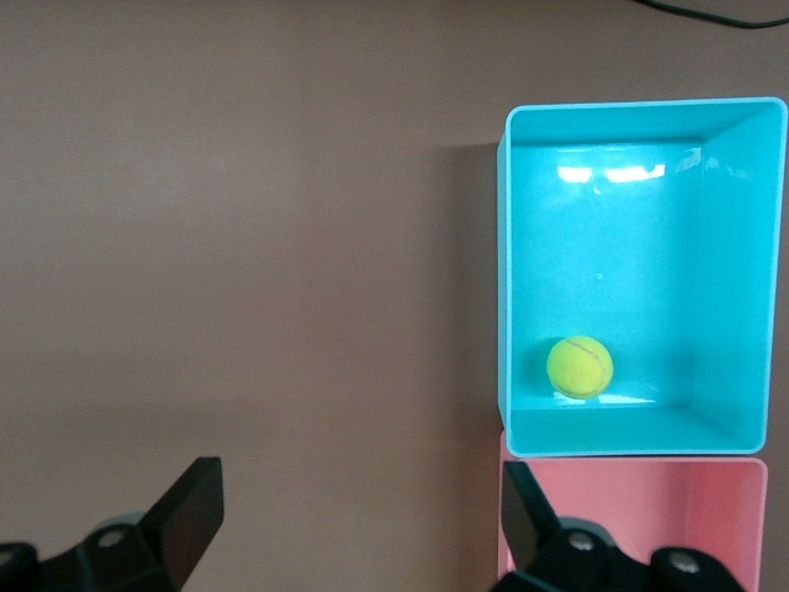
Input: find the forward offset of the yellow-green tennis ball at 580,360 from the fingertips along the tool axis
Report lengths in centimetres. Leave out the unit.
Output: 31.3
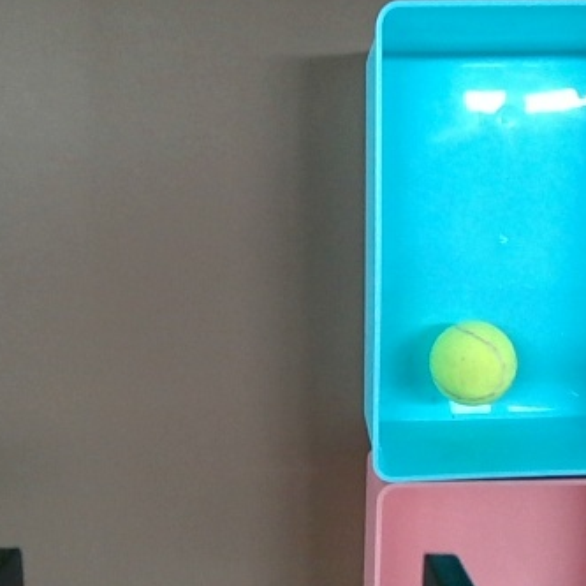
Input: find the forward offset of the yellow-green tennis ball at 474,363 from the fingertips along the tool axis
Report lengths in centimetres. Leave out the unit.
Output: 34.4
